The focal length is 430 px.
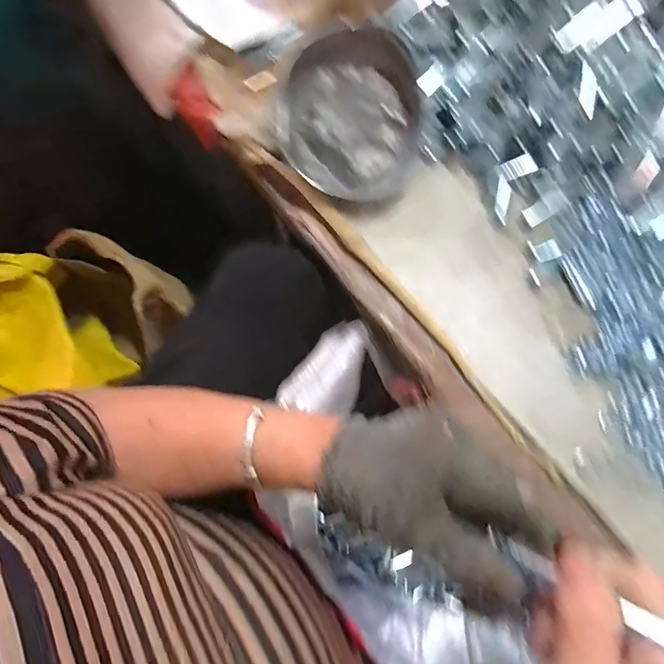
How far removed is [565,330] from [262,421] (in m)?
0.27

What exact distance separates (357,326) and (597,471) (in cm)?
22.4

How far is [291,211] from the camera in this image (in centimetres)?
41.4

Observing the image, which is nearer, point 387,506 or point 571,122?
point 387,506

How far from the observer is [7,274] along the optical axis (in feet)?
1.75

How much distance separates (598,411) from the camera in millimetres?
356

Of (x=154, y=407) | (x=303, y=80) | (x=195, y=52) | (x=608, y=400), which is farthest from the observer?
(x=195, y=52)

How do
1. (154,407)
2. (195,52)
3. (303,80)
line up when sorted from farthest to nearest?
1. (195,52)
2. (303,80)
3. (154,407)

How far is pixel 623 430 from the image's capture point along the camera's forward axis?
1.157 ft

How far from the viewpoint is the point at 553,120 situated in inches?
15.17

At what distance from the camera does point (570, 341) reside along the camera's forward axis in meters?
0.38

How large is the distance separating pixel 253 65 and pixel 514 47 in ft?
0.82

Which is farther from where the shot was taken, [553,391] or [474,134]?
[474,134]

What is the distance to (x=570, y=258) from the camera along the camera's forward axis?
395 millimetres

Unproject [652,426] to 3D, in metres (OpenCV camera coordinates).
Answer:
(0.251, 0.075, 0.351)

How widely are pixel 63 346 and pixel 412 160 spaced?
54.5cm

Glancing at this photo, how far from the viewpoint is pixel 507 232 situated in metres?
0.41

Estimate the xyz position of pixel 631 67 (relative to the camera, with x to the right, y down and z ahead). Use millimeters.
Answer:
(244, -216, 369)

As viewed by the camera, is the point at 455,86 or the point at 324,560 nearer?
the point at 455,86

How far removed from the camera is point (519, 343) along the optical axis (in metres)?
0.39

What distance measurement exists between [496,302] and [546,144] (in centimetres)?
14.5

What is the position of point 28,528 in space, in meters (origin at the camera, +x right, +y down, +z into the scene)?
(-0.144, 0.093, 0.199)

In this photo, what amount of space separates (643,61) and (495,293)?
21.6cm
